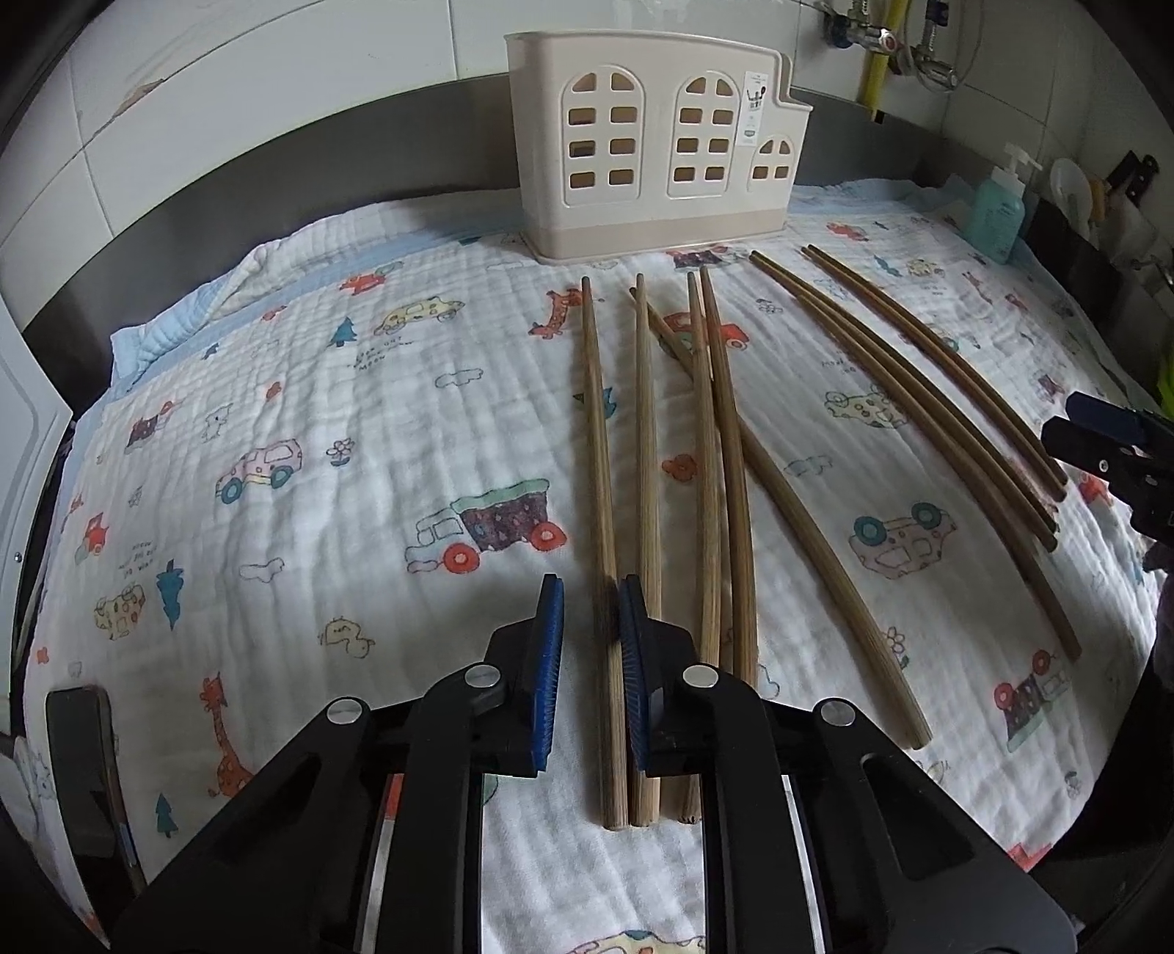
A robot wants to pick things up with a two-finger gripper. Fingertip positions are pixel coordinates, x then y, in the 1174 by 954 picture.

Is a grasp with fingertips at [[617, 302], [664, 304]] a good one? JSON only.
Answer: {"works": true}

